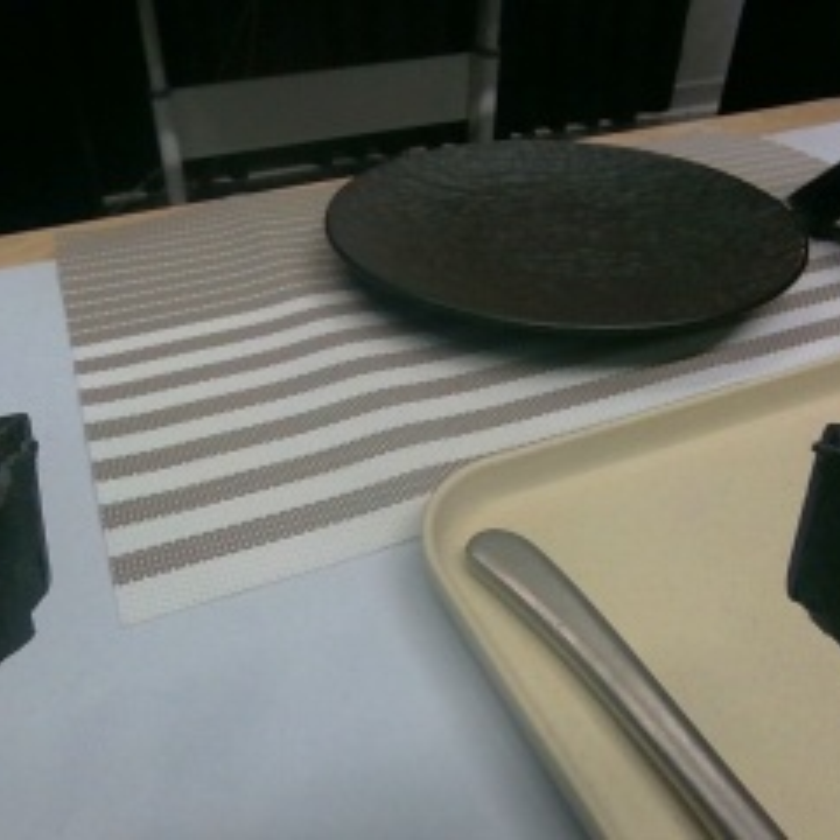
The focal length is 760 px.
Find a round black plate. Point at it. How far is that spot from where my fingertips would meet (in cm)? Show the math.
Where the fingertips would meet: at (411, 471), depth ≈ 11.4 cm
Round black plate: at (551, 236), depth ≈ 36.2 cm
Ahead = object depth − fingertip depth = 36.2 − 11.4 = 24.8 cm
Right of the fingertips ≈ 8.8 cm
Down from the fingertips ≈ -9.6 cm
Straight-line distance = √(ahead² + right² + down²) = √(24.8² + 8.8² + (-9.6)²) = 28.0 cm
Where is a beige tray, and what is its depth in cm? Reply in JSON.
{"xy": [659, 498], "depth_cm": 22.3}
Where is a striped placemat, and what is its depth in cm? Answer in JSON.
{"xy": [288, 411], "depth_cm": 26.9}
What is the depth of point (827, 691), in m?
0.172
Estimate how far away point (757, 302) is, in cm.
27.6
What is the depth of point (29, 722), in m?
0.176
